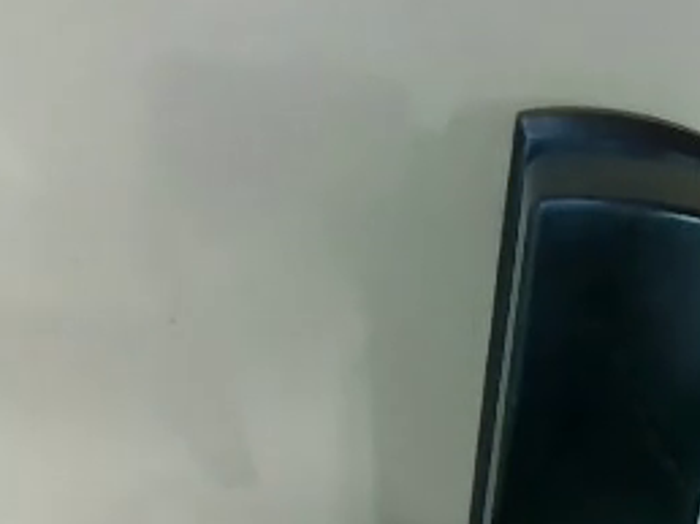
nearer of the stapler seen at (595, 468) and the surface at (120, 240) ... The stapler seen at (595, 468).
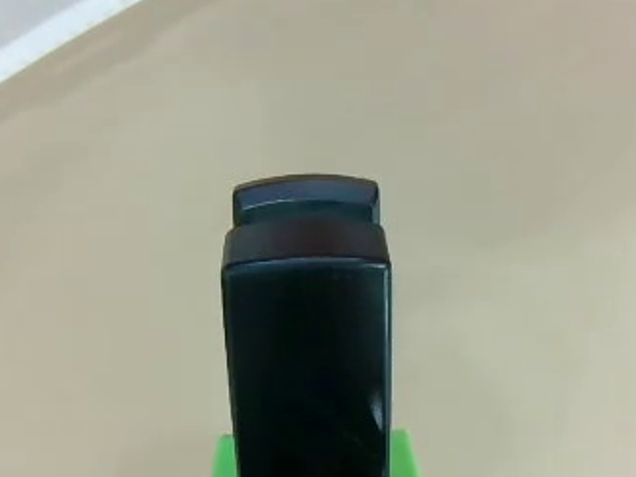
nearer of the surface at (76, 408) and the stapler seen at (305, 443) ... The stapler seen at (305, 443).
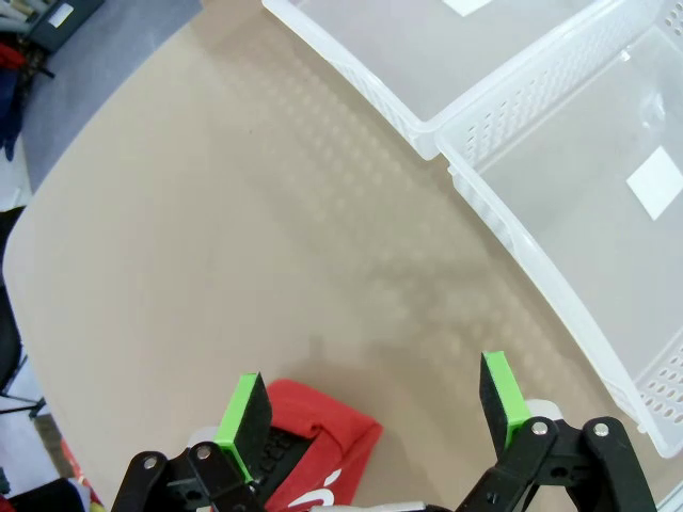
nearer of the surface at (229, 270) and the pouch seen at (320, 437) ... The pouch seen at (320, 437).
